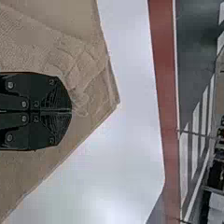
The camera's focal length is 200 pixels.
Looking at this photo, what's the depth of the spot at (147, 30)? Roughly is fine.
Approximately 50 cm.
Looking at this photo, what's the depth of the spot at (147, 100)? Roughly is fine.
Approximately 56 cm.
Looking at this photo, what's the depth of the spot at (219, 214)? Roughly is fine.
Approximately 765 cm.
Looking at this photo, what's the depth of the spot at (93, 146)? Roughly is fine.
Approximately 41 cm.
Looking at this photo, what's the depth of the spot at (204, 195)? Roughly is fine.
Approximately 804 cm.
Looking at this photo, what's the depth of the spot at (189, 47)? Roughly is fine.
Approximately 353 cm.
